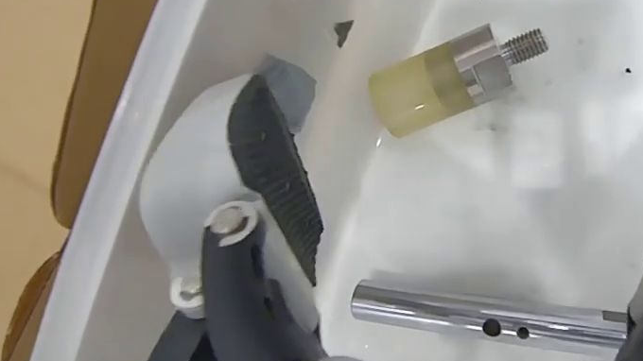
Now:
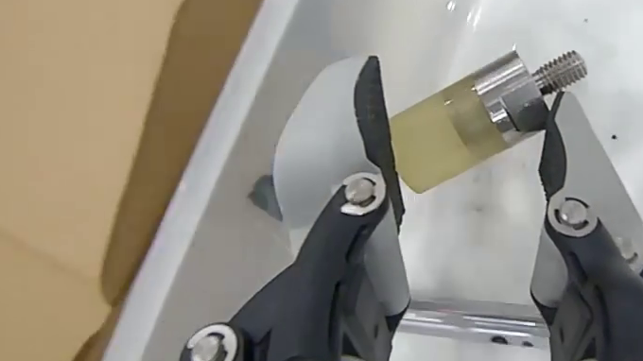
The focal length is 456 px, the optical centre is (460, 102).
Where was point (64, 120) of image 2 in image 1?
out of view
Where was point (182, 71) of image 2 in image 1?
out of view
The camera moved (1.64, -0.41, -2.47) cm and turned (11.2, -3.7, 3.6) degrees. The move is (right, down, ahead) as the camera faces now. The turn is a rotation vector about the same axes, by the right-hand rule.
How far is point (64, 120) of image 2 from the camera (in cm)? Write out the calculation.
Match in image 1: out of view, so can't triangulate
Depth by eye: about 20.2 cm
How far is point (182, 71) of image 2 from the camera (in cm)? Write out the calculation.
Match in image 1: out of view, so can't triangulate
Depth by eye: about 13.0 cm
